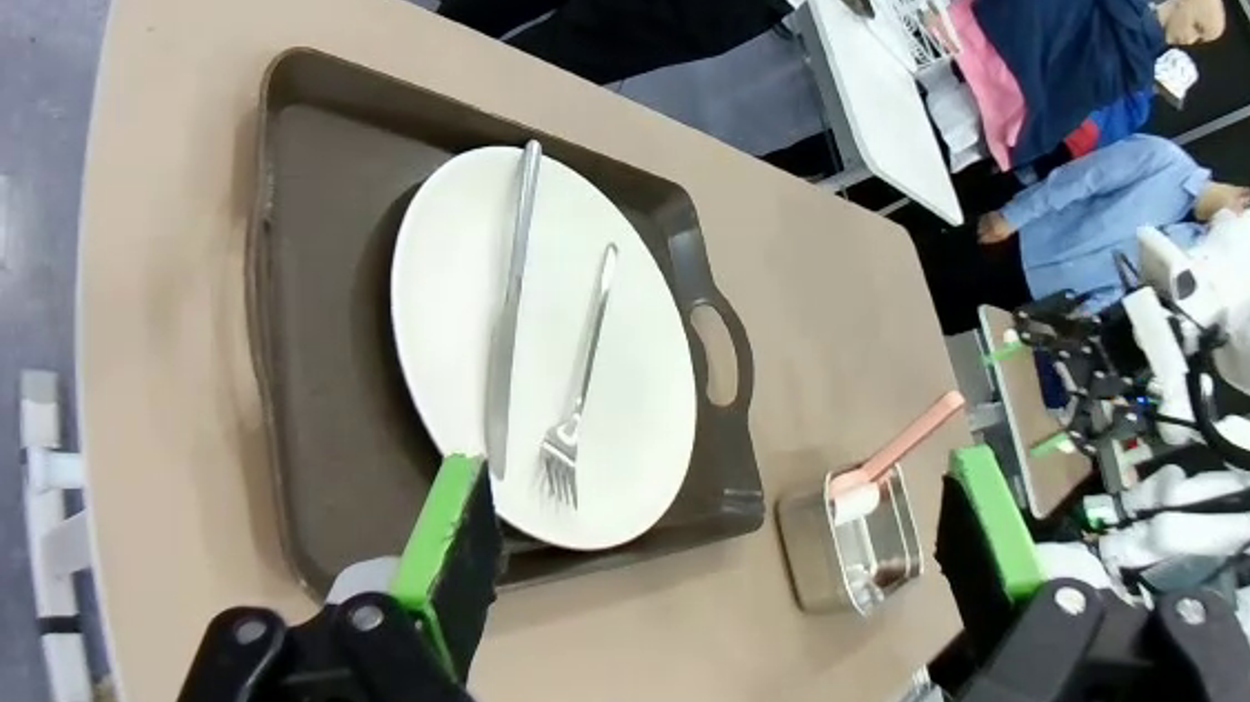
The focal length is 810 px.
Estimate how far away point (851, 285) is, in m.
0.980
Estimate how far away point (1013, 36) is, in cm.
189.6
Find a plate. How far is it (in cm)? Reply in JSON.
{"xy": [449, 309], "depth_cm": 42.9}
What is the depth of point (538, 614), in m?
0.416
